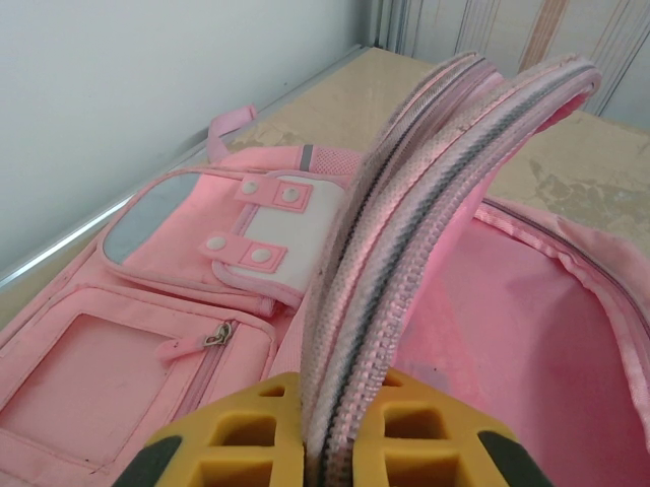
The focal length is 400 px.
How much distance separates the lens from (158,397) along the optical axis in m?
0.201

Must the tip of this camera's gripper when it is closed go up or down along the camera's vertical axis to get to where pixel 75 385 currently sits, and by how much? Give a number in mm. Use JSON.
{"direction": "down", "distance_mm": 41}

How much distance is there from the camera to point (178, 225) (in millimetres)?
284

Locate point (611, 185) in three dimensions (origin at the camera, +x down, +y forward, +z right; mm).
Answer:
(-62, 432, 321)

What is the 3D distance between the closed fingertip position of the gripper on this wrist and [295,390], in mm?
16

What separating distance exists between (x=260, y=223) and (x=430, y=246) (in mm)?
228

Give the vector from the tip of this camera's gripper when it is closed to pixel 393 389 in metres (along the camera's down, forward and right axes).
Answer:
(-0.005, -0.016, 0.013)

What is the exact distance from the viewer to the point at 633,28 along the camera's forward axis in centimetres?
50.3

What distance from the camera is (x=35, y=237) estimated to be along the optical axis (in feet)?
1.342

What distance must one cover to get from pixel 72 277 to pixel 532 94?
280 millimetres

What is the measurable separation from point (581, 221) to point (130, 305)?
413 mm

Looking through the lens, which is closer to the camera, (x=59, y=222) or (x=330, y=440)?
(x=330, y=440)

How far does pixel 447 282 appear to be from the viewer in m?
0.276

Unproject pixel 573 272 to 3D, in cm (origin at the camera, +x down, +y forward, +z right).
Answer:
(2.1, 26.6, 17.1)

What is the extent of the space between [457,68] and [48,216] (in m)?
0.458

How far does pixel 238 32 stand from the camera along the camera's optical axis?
0.511m

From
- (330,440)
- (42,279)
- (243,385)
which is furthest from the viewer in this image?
(42,279)

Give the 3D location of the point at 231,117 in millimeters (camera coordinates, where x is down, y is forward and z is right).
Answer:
(-159, 507, -115)

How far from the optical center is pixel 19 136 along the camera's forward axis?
0.356 metres

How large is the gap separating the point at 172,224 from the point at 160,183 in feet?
0.164

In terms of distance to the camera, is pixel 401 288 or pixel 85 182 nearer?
pixel 401 288

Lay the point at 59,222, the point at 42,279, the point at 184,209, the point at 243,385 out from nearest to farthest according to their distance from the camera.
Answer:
the point at 243,385 < the point at 184,209 < the point at 42,279 < the point at 59,222

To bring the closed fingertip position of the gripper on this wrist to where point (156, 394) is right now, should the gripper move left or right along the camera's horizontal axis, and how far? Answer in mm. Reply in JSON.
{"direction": "left", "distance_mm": 85}

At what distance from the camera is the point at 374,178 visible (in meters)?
0.073

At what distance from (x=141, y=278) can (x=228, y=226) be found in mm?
67

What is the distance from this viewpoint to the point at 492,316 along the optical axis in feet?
0.849

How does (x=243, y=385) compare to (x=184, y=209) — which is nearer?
(x=243, y=385)
